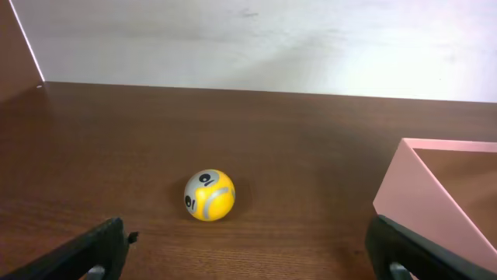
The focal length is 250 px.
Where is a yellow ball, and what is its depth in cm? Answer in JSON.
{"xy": [210, 190], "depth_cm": 27.4}
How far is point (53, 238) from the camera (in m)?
0.273
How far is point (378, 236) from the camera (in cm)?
8.8
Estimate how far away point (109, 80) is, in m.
0.629
